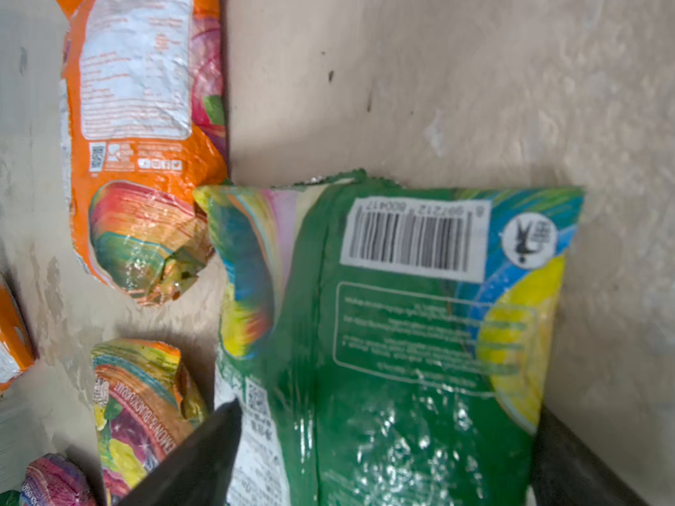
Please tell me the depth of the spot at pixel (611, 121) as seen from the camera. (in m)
0.070
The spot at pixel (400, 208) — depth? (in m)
0.078
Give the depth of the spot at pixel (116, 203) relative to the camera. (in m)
0.140
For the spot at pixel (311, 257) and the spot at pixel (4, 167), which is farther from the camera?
spot at pixel (4, 167)
